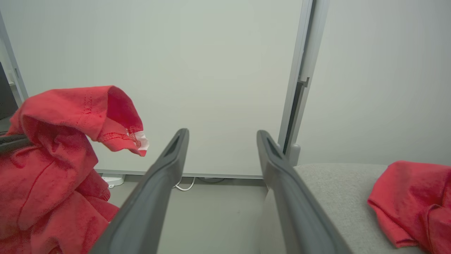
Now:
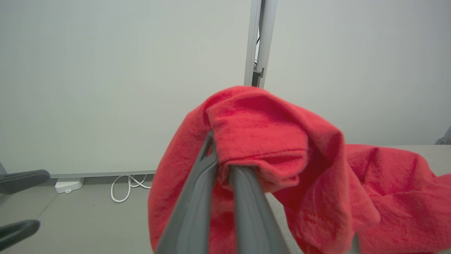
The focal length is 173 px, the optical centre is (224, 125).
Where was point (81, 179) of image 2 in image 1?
[123, 176]
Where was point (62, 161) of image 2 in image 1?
[109, 158]
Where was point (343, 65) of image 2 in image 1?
[396, 77]
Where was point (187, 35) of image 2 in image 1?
[235, 45]
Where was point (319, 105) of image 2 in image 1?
[366, 118]
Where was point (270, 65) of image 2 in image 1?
[315, 75]
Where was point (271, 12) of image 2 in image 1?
[320, 21]
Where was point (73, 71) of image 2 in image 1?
[129, 76]
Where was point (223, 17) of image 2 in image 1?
[271, 27]
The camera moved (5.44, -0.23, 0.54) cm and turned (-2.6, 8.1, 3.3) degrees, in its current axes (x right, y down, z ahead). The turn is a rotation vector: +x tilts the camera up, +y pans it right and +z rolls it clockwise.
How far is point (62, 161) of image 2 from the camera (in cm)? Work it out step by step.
In image 1: (109, 158)
Lens distortion: too large to triangulate
Estimated depth: about 64.5 cm
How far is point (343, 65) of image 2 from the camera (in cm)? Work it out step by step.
In image 1: (396, 77)
Lens distortion: too large to triangulate
Estimated depth: about 62.5 cm
